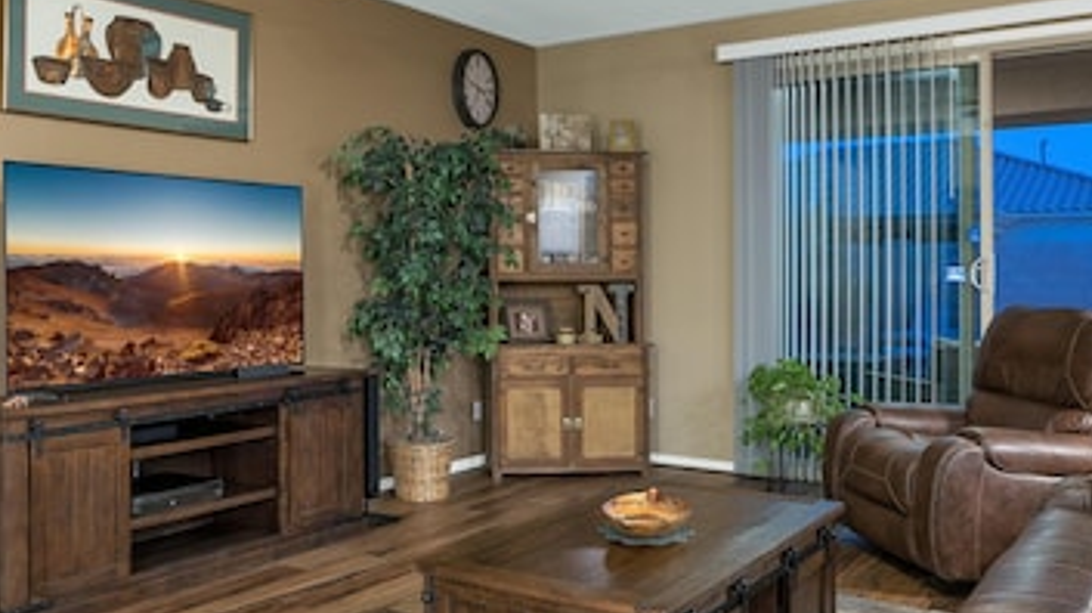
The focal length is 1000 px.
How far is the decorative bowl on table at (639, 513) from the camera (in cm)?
263.9
